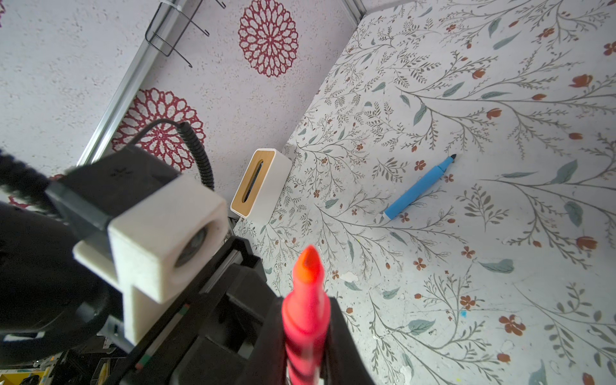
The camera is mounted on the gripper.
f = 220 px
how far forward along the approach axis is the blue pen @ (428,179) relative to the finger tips 0.207 metres
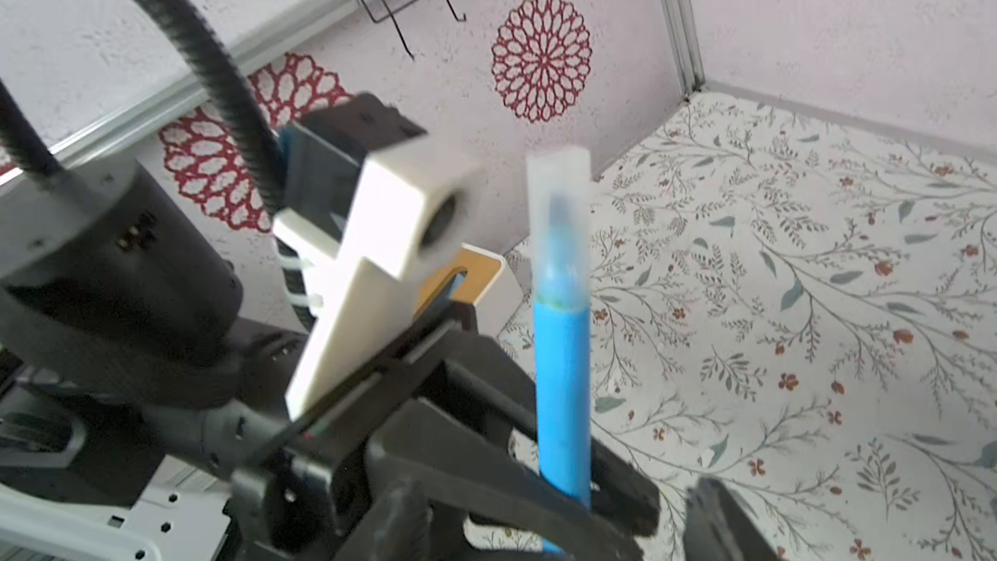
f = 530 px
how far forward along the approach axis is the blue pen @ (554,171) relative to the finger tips 0.050 metres
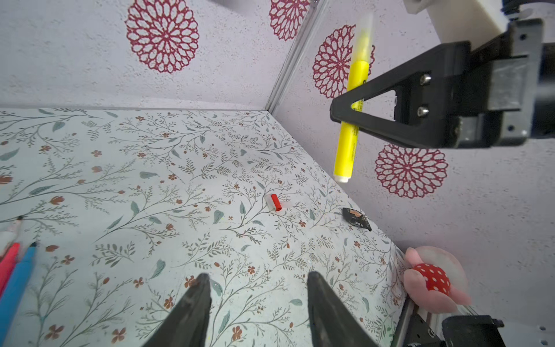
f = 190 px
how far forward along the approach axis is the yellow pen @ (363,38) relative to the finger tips 0.139 metres
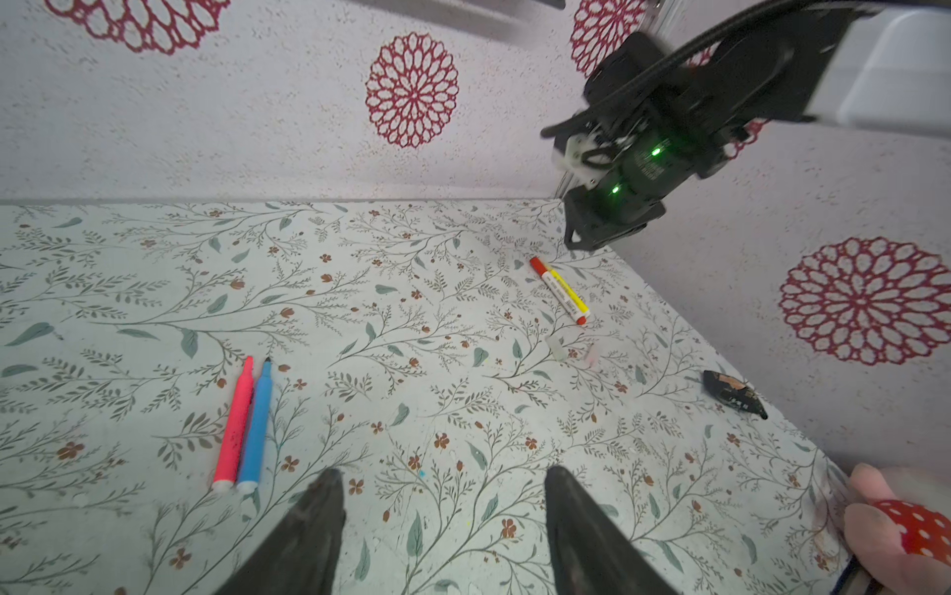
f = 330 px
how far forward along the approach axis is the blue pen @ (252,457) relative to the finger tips 0.139 metres
